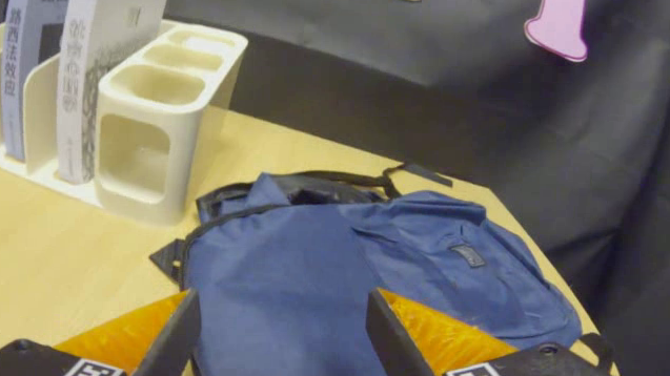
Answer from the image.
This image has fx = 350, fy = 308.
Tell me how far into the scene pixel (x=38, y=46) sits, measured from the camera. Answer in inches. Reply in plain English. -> Roughly 9.4 in from the viewpoint.
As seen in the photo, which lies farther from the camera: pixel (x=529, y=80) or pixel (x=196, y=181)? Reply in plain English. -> Pixel (x=529, y=80) sits farther back.
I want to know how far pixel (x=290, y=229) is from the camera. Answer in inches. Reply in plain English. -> I'd estimate 12.1 in.
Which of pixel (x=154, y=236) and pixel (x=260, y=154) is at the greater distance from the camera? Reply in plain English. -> Probably pixel (x=260, y=154).
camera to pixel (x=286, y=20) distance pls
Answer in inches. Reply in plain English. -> 24.3 in from the camera.
